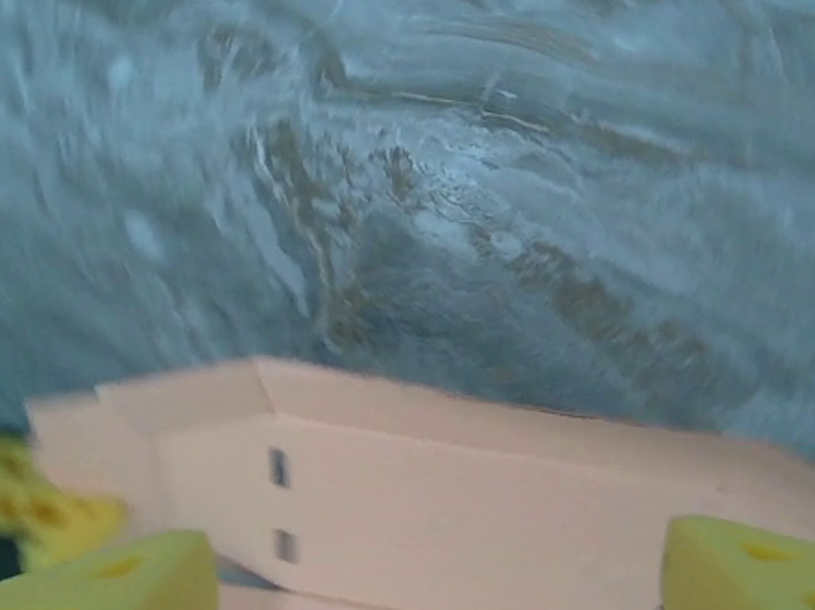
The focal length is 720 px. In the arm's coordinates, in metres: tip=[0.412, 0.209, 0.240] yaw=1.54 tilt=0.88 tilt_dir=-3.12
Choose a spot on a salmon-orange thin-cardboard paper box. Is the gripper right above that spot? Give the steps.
Salmon-orange thin-cardboard paper box: pixel (461, 549)
Where the gripper would land: (474, 595)
Error right in the picture ≈ -0.003 m
Error up in the picture ≈ 0.015 m
Picture right, in the arm's axes = (cos(yaw), sin(yaw)) = (cos(1.54), sin(1.54)) = (0.031, 1.000)
Picture up, in the arm's axes = (-sin(yaw), cos(yaw)) = (-1.000, 0.031)
Move = error right · picture right + error up · picture up = -0.003 · (0.031, 1.000) + 0.015 · (-1.000, 0.031) = (-0.015, -0.003) m
Goal = tip + move = (0.412, 0.209) + (-0.015, -0.003) = (0.397, 0.206) m
Distance to move = √((-0.015)² + (-0.003)²) = 0.015 m
Lined up (within 0.02 m)? 0.015 < 0.02, so yes
